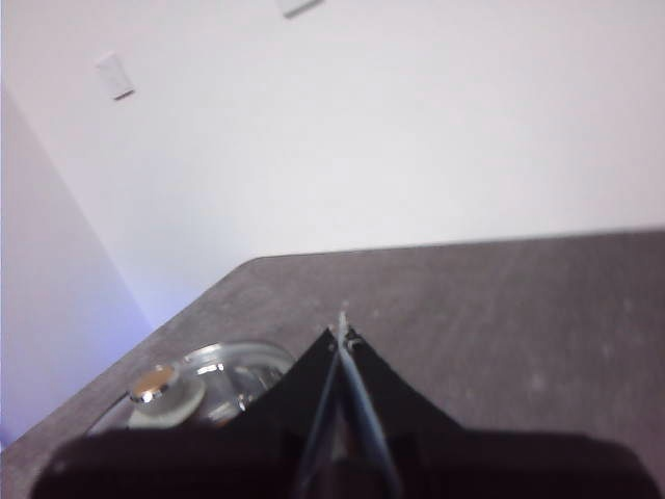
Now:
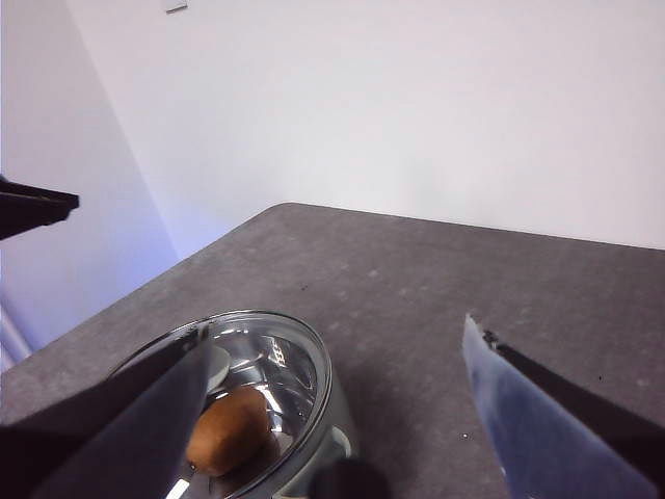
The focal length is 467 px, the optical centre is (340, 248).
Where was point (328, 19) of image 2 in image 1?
[266, 80]
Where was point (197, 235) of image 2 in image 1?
[173, 309]
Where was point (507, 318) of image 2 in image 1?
[475, 317]
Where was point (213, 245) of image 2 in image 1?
[187, 309]
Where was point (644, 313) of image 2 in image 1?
[598, 288]
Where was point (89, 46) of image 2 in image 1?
[47, 144]
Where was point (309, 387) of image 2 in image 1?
hidden
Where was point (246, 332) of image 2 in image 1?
[221, 366]
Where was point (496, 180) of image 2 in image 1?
[444, 197]
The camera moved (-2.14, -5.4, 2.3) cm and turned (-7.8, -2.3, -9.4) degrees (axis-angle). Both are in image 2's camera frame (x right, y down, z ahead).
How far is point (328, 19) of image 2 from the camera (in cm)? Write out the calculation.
Match in image 1: (266, 80)
Lens distortion: small
Without the rotation = (266, 80) rotated by (7.8, 2.3, 9.4) degrees = (316, -4)
Shift in y = -4 - 19 = -23 px
Pixels from centre = -4 - 248 = -252 px
Depth = (focal length * move down - pixels from centre * move ahead) / shift = (467 * (-5.4) - (-252) * 2.3) / (-23) = (-2521.8 - (-579.6)) / (-23) = -1942.2 / (-23) = 84.4 cm
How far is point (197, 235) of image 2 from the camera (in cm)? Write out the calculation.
Match in image 1: (173, 309)
Lens distortion: small
Without the rotation = (173, 309) rotated by (7.8, 2.3, 9.4) degrees = (192, 219)
Shift in y = 219 - 235 = -16 px
Pixels from centre = 219 - 248 = -29 px
Depth = (focal length * move down - pixels from centre * move ahead) / shift = (467 * (-5.4) - (-29) * 2.3) / (-16) = (-2521.8 - (-66.7)) / (-16) = -2455.1 / (-16) = 153.4 cm
